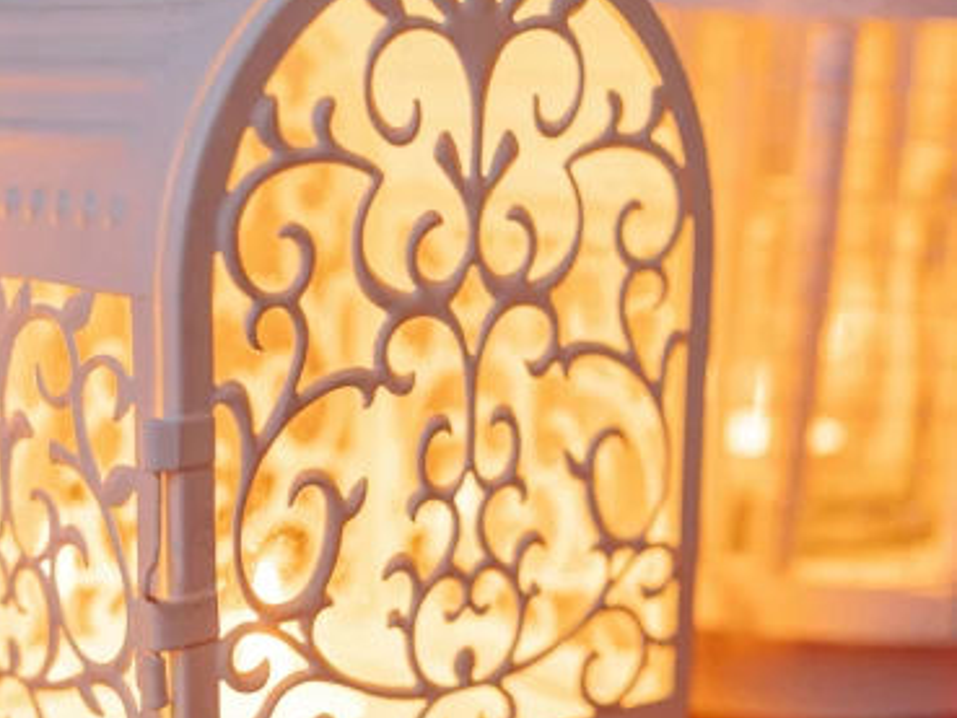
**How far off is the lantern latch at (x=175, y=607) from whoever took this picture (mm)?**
It's roughly 516 mm from the lens.

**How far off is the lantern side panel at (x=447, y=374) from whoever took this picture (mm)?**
It's roughly 595 mm from the lens.

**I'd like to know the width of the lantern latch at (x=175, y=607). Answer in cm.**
My estimate is 1.1 cm.

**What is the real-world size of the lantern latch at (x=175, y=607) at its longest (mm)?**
49 mm or so.

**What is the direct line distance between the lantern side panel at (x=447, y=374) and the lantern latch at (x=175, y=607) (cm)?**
Just about 10.5 cm.

